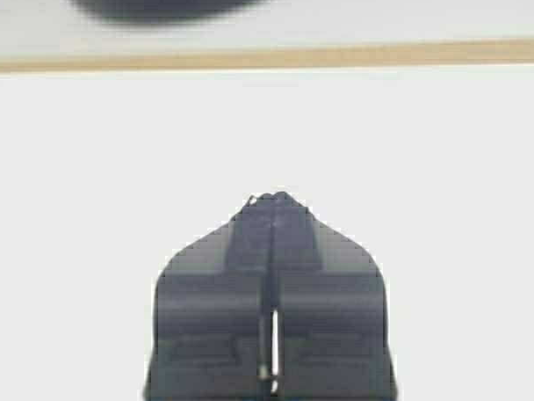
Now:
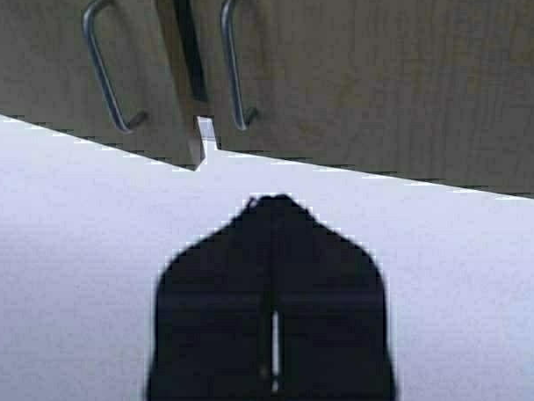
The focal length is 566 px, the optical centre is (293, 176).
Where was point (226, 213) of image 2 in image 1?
[200, 180]
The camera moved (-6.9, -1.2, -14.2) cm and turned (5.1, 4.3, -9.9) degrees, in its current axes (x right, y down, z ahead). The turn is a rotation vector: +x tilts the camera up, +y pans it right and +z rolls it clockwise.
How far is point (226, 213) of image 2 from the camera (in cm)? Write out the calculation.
Match in image 1: (200, 180)
Lens distortion: small
Without the rotation = (200, 180) rotated by (-5.1, -4.3, 9.9) degrees = (152, 211)
Parallax in x = 152 - 226 = -74 px
Pixels from centre = 152 - 293 = -141 px
Depth = (focal length × move right - pixels from centre × move ahead) / parallax = (566 × (-6.9) - (-141) × (-14.2)) / (-74) = (-3905.4 - 2002.2) / (-74) = -5907.6 / (-74) = 79.8 cm
